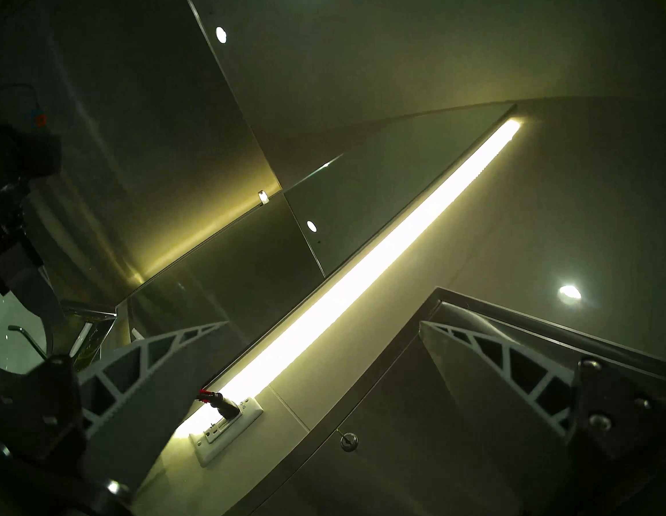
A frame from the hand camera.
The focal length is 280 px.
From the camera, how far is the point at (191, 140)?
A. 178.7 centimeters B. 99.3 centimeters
B
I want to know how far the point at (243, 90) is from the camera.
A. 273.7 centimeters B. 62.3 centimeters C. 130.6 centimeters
A
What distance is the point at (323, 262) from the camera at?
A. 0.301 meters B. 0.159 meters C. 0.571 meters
C
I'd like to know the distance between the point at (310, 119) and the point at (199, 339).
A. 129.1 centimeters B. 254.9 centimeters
B
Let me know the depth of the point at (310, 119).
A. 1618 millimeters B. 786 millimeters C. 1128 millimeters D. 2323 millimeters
D
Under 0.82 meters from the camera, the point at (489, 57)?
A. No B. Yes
A
